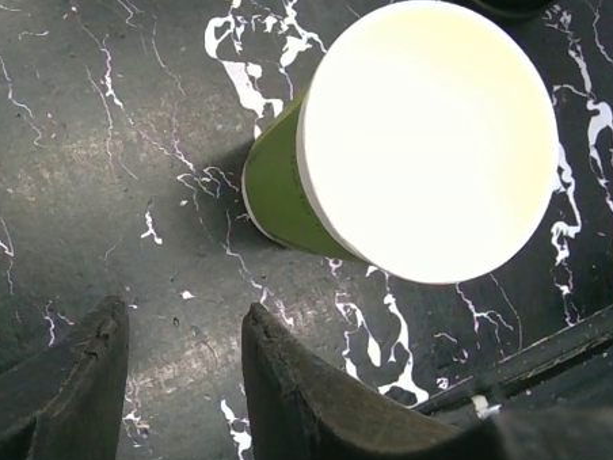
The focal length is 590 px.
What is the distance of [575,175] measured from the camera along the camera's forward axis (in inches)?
14.14

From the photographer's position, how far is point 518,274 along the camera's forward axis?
341mm

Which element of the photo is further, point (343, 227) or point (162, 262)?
point (162, 262)

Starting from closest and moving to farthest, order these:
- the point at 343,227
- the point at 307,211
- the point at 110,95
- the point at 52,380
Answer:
1. the point at 52,380
2. the point at 343,227
3. the point at 307,211
4. the point at 110,95

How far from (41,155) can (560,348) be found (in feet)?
0.956

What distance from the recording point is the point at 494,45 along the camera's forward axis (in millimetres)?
202

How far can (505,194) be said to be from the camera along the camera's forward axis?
201 millimetres

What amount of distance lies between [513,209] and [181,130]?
0.482 ft

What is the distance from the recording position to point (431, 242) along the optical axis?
0.618 feet

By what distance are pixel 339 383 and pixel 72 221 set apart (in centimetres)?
19.1

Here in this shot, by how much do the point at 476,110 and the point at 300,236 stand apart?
0.076 m

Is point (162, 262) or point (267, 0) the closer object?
point (162, 262)

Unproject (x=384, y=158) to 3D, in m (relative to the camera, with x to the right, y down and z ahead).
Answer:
(0.023, -0.022, 0.186)

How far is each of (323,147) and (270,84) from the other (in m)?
0.124

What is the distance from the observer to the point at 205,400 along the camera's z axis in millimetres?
269

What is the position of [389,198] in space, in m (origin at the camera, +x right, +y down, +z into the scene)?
(0.024, -0.009, 0.185)

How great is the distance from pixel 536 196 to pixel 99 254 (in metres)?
0.173

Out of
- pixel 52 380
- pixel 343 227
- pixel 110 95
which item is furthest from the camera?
pixel 110 95

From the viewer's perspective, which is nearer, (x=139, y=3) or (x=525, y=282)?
(x=139, y=3)

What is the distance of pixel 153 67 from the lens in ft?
0.878

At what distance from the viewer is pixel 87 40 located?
25.6cm

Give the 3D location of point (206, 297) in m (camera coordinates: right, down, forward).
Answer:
(-0.047, 0.032, 0.272)

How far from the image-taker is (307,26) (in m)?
0.299
